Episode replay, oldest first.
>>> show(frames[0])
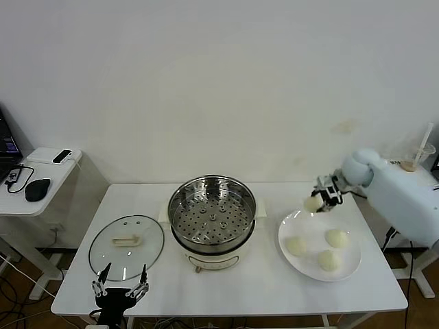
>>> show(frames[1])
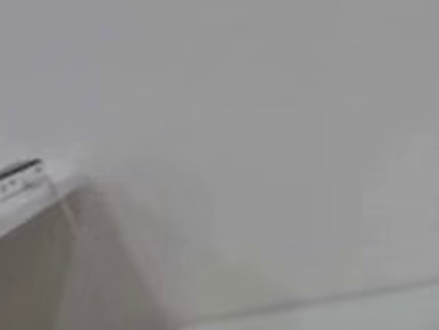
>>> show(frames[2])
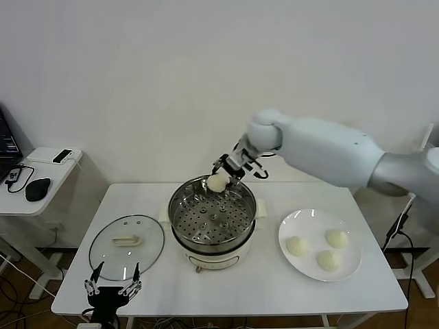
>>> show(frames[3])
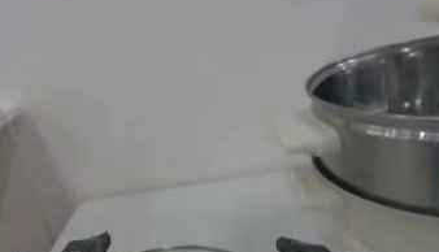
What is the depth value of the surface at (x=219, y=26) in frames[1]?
The camera sees the surface at (x=219, y=26) in frames[1] at a depth of 738 mm.
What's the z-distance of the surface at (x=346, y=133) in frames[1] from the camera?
Relative to the camera, the surface at (x=346, y=133) in frames[1] sits at a depth of 724 mm.
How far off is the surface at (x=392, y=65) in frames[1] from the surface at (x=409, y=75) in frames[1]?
The distance of the surface at (x=409, y=75) in frames[1] from the surface at (x=392, y=65) in frames[1] is about 20 mm.
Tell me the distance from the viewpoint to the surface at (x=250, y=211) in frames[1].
The distance between the lens and the surface at (x=250, y=211) in frames[1] is 775 mm.
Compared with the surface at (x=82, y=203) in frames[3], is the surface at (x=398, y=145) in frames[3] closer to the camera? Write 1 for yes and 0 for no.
1
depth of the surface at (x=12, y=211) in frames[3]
The camera depth at the surface at (x=12, y=211) in frames[3] is 801 mm.
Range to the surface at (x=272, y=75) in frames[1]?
Looking through the camera, the surface at (x=272, y=75) in frames[1] is about 733 mm away.
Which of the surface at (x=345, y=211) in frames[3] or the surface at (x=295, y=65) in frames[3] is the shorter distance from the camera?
Looking at the surface at (x=345, y=211) in frames[3] and the surface at (x=295, y=65) in frames[3], the camera sits closer to the surface at (x=345, y=211) in frames[3].
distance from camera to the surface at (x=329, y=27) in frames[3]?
Measured from the camera, the surface at (x=329, y=27) in frames[3] is 702 mm away.
